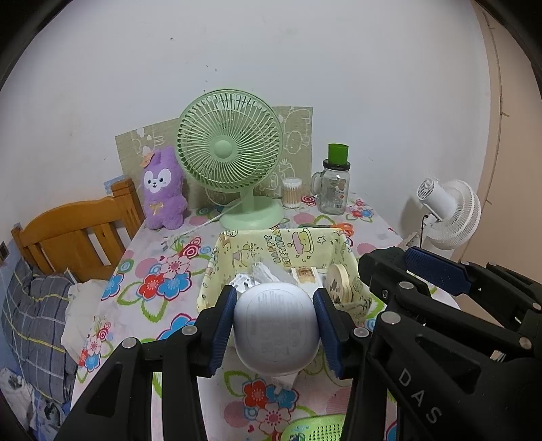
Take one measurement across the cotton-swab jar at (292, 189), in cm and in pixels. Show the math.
Real size ≈ 8.7 cm
Edge pixels: (292, 177), (292, 208)
Size in pixels = 208 - 177 = 31 px
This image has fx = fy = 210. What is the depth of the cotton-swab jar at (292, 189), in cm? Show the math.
Distance = focal length · real size / size in pixels = 210 · 8.7 / 31 = 58.9 cm
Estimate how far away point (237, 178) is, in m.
0.393
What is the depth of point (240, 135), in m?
0.332
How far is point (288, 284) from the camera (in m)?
0.113
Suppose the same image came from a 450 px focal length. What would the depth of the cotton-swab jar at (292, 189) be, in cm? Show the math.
Distance = focal length · real size / size in pixels = 450 · 8.7 / 31 = 126.3 cm
